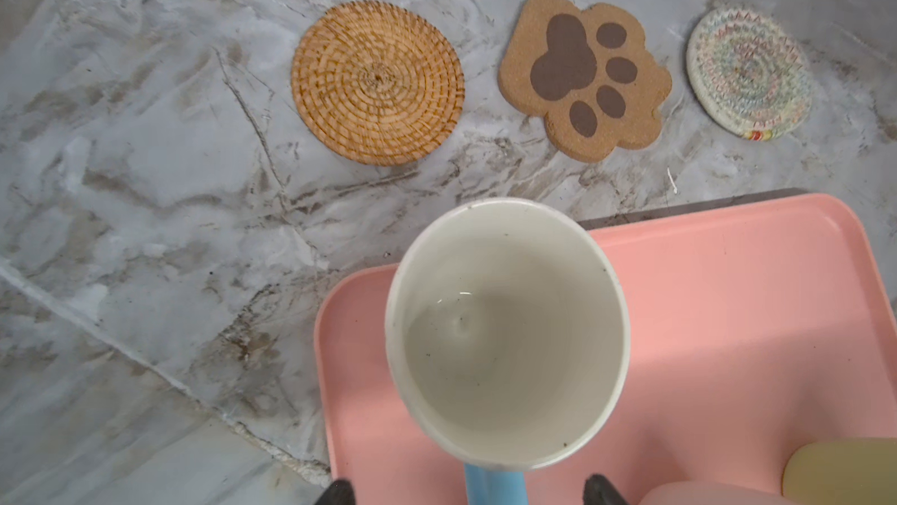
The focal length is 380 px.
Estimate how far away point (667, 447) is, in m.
0.234
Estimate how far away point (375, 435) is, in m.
0.207
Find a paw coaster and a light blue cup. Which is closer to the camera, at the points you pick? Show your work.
Paw coaster: pixel (581, 74), depth ≈ 26.3 cm
Light blue cup: pixel (509, 250), depth ≈ 15.9 cm
Comparison: 15.9 < 26.3
Closer: light blue cup
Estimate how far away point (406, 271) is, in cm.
12.0
